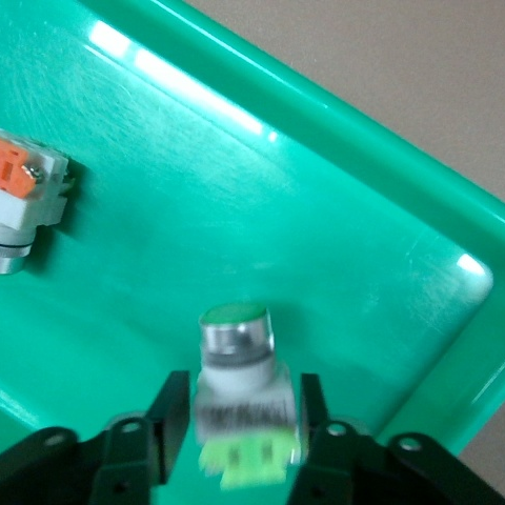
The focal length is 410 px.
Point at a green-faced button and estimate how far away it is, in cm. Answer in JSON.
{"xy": [238, 395], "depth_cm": 13.9}
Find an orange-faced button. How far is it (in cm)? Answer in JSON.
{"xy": [6, 198], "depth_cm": 17.4}
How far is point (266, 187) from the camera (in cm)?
18.9
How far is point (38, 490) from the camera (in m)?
0.098
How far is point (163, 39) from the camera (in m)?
0.174
